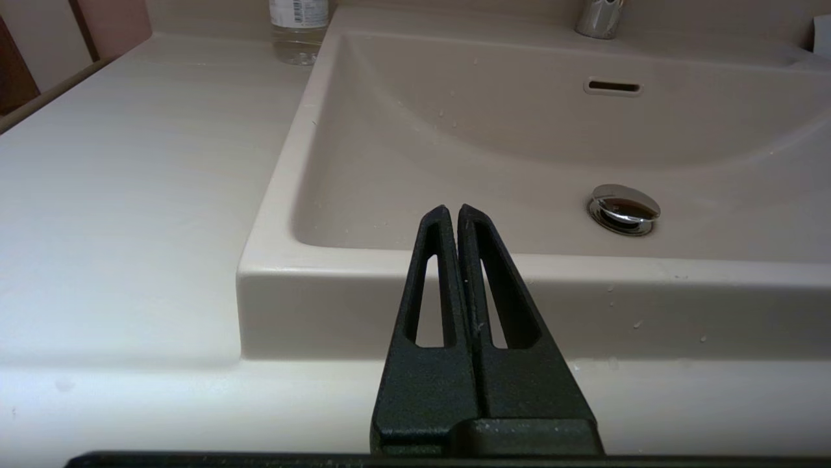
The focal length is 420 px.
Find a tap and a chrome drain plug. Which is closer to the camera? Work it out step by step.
Tap: pixel (598, 20), depth ≈ 49.6 cm
Chrome drain plug: pixel (624, 210), depth ≈ 42.8 cm
Comparison: 42.8 < 49.6
Closer: chrome drain plug
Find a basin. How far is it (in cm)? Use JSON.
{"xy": [495, 114], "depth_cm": 47.8}
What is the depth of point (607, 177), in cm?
49.6
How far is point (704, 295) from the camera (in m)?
0.19
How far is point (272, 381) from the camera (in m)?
0.20
